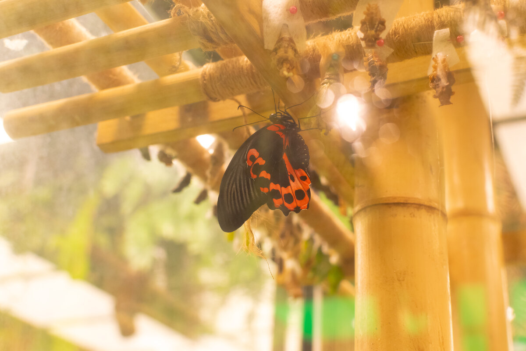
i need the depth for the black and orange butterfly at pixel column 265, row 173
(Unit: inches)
The camera is 16.4 inches from the black and orange butterfly at pixel column 265, row 173.
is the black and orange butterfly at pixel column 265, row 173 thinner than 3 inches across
Yes.
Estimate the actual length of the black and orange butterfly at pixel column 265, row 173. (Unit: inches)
It's 3.1 inches long.
